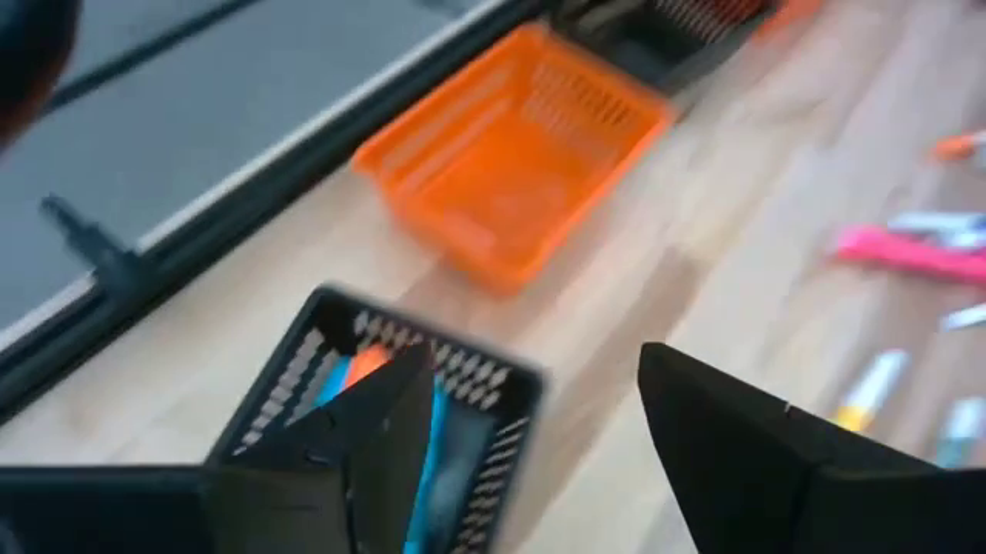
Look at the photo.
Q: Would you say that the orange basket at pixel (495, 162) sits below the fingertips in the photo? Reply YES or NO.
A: NO.
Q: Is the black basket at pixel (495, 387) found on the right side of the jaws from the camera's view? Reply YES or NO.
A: NO
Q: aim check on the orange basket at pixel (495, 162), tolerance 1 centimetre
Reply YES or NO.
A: NO
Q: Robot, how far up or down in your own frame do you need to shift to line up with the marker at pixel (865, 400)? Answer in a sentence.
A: The up/down offset of the marker at pixel (865, 400) from the tool axis, in the gripper's own frame, is 9.9 centimetres down.
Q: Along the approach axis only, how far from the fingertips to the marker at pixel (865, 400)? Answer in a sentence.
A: Along the tool axis, the marker at pixel (865, 400) sits beyond the tool tip by 13.7 centimetres.
